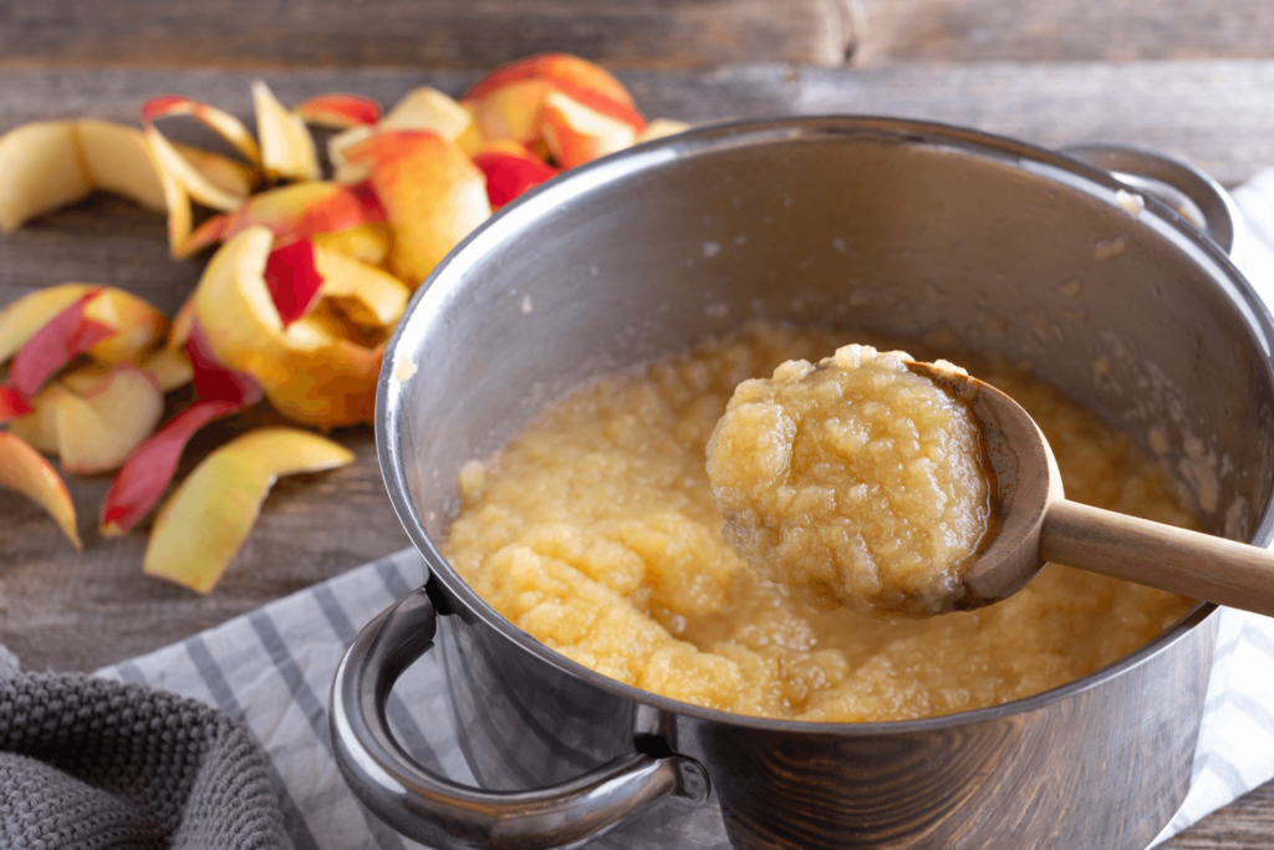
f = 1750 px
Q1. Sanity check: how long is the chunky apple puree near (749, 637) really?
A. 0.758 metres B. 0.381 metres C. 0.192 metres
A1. C

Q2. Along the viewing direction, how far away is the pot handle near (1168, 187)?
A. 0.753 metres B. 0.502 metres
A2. B

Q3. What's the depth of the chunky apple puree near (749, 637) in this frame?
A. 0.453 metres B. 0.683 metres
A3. A

